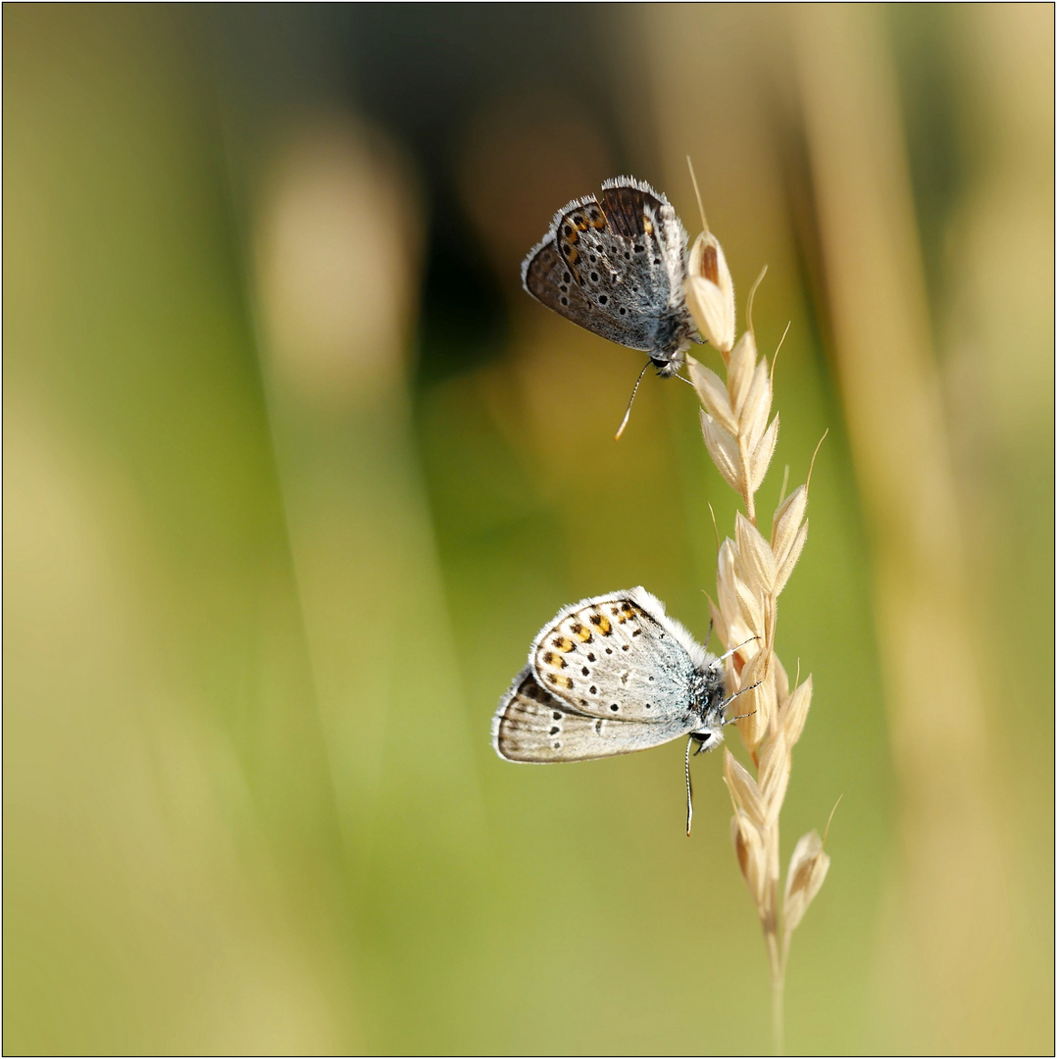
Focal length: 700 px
### what is distance of the dry seed pod at 711,292 to the camera
It's roughly 4.3 cm from the lens.

### How far does the tan dried husk at 755,604 sit from the butterfly at 612,685?
I get 1.2 cm.

### Need to know if the spot at pixel 25,66 is further from the camera than the tan dried husk at 755,604. Reply YES or NO.
YES

### Give the depth of the spot at pixel 636,212 relative to the camera.
The depth is 5.1 cm.

### Roughly how far is the spot at pixel 25,66 from the dry seed pod at 711,292 in the actual scene?
approx 8.0 cm

### Report the depth value at the butterfly at 612,685.
Maybe 5.0 cm.

